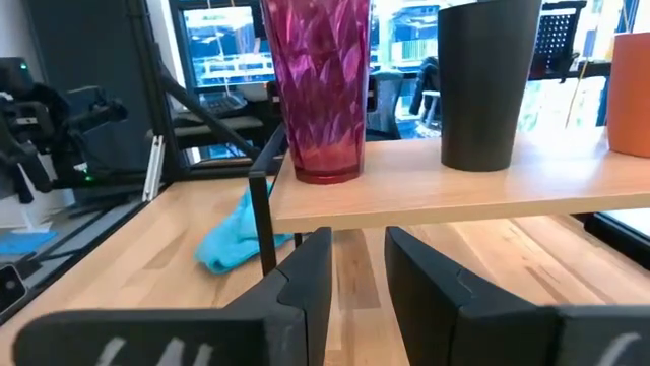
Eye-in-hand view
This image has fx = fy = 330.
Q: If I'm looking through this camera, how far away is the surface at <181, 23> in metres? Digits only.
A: 3.05
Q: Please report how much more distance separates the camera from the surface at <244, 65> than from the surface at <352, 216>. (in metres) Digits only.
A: 2.97
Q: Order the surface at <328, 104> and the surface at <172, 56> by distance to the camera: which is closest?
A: surface at <328, 104>
